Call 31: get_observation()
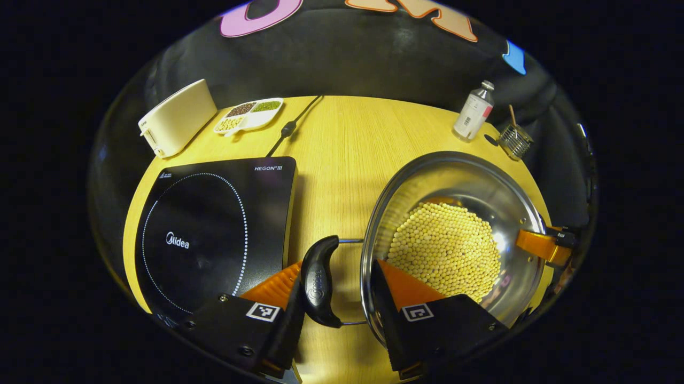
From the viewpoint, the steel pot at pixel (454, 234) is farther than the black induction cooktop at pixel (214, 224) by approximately 3.8cm.
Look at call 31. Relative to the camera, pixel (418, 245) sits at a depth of 17.1cm.
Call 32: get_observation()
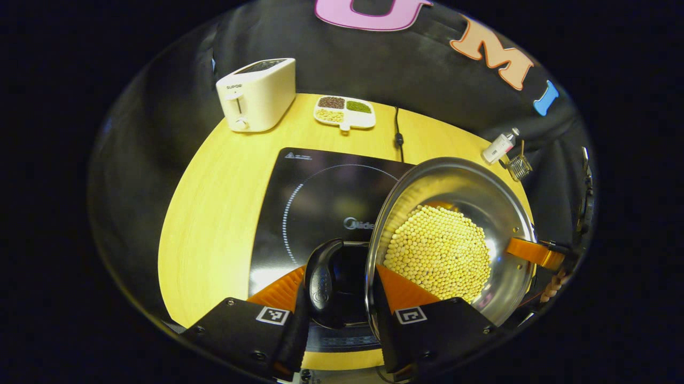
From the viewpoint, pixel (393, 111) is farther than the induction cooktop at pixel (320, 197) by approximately 23.0cm.
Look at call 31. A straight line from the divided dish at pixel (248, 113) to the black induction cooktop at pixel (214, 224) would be 30.5cm long.
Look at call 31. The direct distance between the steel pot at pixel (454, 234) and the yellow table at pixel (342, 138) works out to 24.2cm.
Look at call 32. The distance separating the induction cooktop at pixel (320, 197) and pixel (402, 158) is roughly 21.9cm.
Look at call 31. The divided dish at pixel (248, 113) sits 30.1cm from the camera.
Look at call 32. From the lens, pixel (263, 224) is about 19.5cm away.
